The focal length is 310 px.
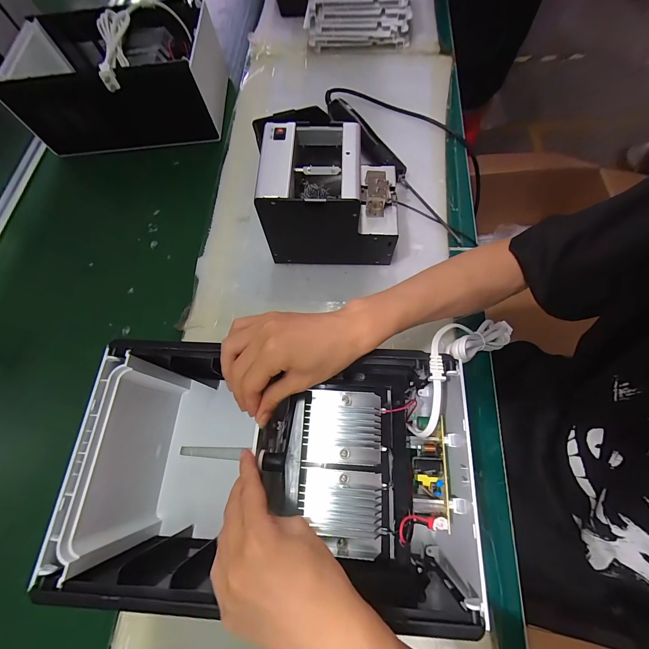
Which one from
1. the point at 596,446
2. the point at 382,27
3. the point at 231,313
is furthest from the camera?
the point at 382,27

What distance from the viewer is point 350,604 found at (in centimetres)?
20.0

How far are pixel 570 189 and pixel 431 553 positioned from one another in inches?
44.82

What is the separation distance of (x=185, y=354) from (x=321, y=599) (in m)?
0.225

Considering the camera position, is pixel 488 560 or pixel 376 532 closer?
pixel 376 532

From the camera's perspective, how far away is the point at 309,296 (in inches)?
18.36

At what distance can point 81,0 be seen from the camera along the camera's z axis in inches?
44.39

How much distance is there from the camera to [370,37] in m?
0.638

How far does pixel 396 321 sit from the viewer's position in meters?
0.273

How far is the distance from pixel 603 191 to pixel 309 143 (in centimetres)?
107.6

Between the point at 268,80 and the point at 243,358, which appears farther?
the point at 268,80

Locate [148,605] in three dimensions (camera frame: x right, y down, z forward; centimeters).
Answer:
(-13.0, 20.7, 23.0)

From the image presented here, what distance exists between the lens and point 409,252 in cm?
48.0

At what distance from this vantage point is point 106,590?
236mm

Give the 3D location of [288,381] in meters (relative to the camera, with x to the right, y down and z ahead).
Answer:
(-0.030, 0.049, 0.264)

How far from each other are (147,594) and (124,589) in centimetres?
2.0

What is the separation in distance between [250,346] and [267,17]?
2.770ft

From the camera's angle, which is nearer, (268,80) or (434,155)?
(434,155)

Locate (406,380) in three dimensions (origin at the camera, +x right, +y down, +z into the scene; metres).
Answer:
(0.092, 0.062, 0.342)

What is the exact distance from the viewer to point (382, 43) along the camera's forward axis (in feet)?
2.099

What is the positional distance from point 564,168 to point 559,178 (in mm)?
32

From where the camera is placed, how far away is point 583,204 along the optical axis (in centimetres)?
100.1

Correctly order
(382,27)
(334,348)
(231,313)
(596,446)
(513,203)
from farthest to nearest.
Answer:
(513,203) → (382,27) → (231,313) → (596,446) → (334,348)
